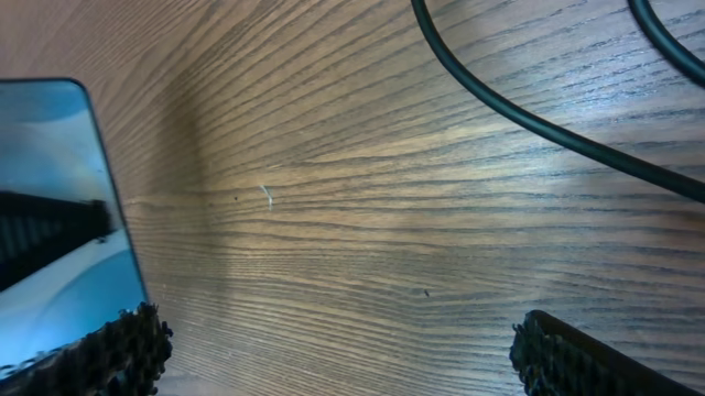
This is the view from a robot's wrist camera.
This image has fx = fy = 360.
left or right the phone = left
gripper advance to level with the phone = 78 mm
